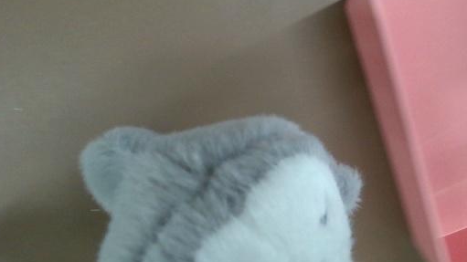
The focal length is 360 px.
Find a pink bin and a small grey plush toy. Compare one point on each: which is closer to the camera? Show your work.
Pink bin: at (457, 28), depth: about 34.8 cm
Small grey plush toy: at (224, 259), depth: about 8.0 cm
Comparison: 8.0 < 34.8
Closer: small grey plush toy
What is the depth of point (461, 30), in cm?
34.9
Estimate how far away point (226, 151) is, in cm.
9.3
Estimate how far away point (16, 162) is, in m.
0.353
